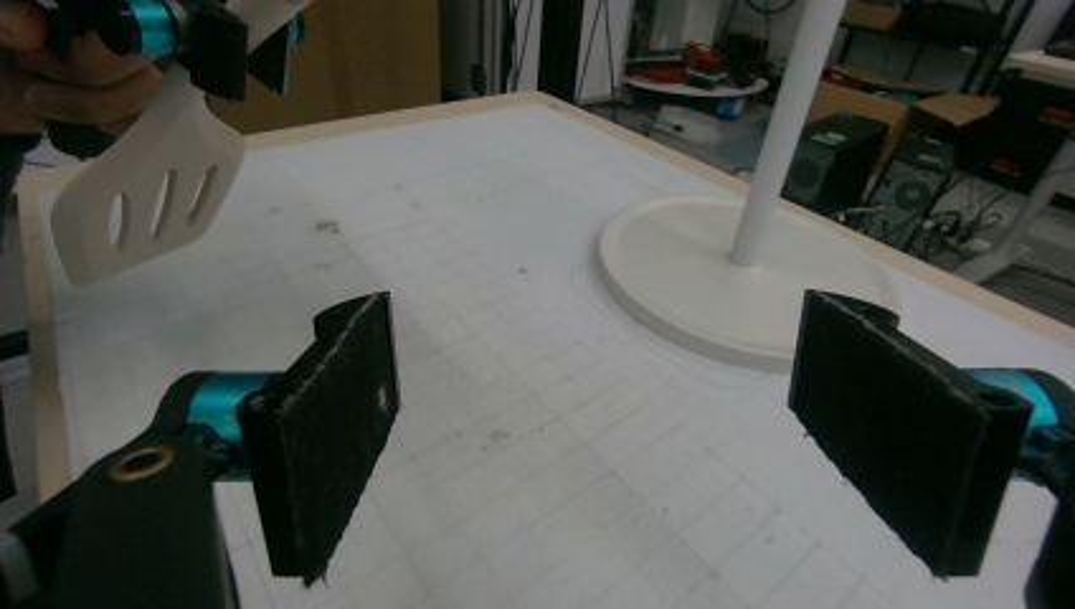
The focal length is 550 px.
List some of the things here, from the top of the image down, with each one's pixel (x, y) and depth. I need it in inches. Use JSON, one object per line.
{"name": "cardboard box", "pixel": [353, 57], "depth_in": 69.3}
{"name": "cardboard box", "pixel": [903, 107], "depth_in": 78.6}
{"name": "black speaker", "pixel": [832, 163], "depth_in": 58.9}
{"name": "black speaker", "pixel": [921, 168], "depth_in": 56.8}
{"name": "white round base stand", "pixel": [668, 262], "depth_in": 15.1}

